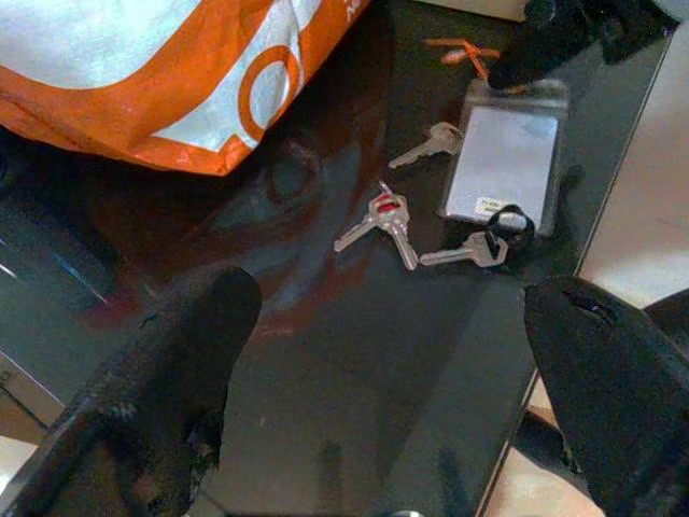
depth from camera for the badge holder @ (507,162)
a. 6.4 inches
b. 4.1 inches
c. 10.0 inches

c

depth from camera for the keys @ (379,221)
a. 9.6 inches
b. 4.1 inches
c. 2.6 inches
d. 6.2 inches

a

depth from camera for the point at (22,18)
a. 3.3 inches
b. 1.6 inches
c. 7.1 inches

c

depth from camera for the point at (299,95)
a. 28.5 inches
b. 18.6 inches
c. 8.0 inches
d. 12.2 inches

d

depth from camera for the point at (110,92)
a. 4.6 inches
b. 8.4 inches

b

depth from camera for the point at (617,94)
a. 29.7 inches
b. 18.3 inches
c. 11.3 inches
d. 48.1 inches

c

